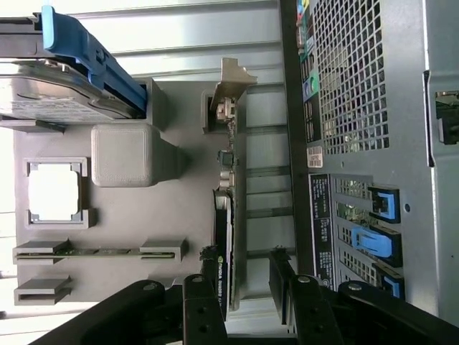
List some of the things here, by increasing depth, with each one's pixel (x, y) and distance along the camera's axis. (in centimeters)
1. gray plastic block: [129, 154], 12.6 cm
2. gray fixture board: [392, 139], 12.7 cm
3. gray plastic block: [31, 126], 22.7 cm
4. gray plastic block: [157, 111], 23.9 cm
5. gray plastic block: [31, 247], 24.1 cm
6. gray plastic block: [49, 291], 24.3 cm
7. gray plastic block: [178, 248], 24.4 cm
8. gray fixture board: [181, 208], 26.8 cm

